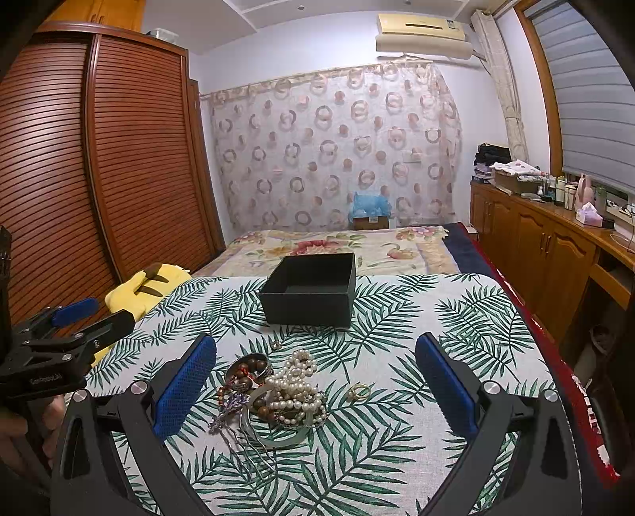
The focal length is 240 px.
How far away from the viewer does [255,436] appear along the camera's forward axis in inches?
7.71

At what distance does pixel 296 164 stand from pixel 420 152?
1116 millimetres

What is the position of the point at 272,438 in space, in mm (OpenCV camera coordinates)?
(-43, 166, 195)

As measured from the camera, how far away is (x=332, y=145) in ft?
6.453

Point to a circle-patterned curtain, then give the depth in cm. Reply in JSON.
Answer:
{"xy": [337, 151], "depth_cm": 198.3}

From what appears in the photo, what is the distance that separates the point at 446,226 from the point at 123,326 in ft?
5.315

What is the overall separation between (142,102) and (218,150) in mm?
1411

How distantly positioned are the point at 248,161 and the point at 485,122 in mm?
2291

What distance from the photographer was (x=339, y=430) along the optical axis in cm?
19.7

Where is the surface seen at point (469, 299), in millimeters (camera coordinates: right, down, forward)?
(247, 50, 338)

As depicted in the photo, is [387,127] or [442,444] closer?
[442,444]

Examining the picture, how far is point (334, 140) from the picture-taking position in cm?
194.5

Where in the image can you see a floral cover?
(337,247)

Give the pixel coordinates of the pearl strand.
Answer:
[295,387]

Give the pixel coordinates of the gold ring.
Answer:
(358, 391)

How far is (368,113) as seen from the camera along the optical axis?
1.783 meters

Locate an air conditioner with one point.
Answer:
(422, 33)

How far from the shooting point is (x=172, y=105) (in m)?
0.974

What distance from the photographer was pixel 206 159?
80.83 inches

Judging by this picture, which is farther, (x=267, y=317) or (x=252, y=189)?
(x=252, y=189)

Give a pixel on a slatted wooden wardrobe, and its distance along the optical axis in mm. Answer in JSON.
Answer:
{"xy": [118, 158], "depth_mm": 708}

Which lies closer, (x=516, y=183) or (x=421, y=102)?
(x=516, y=183)

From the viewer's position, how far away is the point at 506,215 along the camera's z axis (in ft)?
4.332
